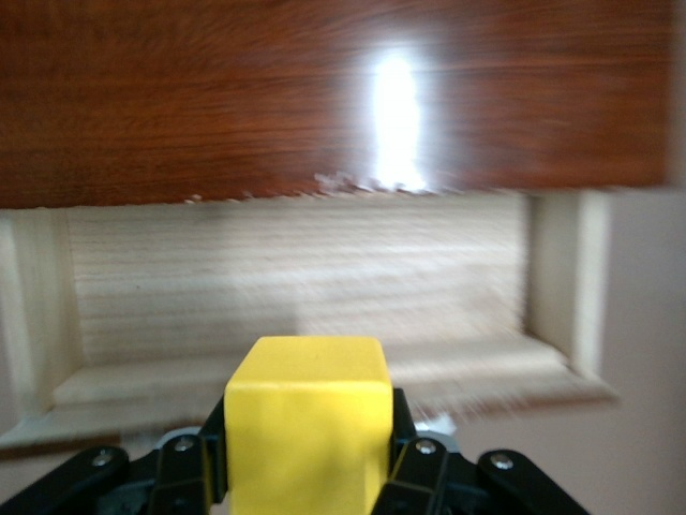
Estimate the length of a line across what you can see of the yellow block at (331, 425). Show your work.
True span ≈ 5.1 cm
Endpoints: (225, 425), (391, 425)
Span in the image = 391 - 225 = 166 px
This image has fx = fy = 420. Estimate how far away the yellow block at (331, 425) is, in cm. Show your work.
Distance = focal length · true span / span in the image = 420 · 5.1 / 166 = 12.9 cm
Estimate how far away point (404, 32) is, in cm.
18.1
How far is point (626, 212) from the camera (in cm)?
33.2
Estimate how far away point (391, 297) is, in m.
0.283
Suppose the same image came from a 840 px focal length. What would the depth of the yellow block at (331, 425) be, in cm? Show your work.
Distance = focal length · true span / span in the image = 840 · 5.1 / 166 = 25.8 cm
